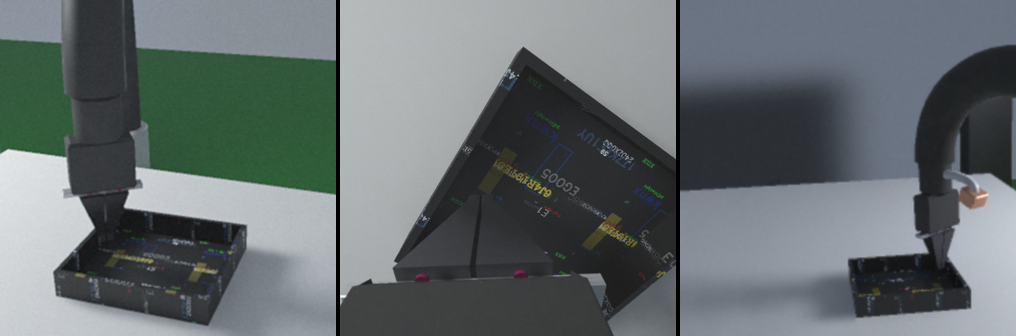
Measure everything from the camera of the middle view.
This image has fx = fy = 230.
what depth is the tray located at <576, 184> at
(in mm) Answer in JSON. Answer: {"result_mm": 184}
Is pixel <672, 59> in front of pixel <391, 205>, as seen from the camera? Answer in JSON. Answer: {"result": true}
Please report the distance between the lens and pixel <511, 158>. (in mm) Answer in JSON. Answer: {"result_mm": 173}
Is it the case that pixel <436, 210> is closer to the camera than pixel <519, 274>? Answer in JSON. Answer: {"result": false}
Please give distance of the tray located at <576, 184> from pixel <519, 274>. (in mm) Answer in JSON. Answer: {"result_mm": 120}
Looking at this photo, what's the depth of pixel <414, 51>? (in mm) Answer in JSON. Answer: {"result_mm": 144}
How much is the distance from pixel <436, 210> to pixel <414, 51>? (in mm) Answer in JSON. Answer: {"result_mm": 119}
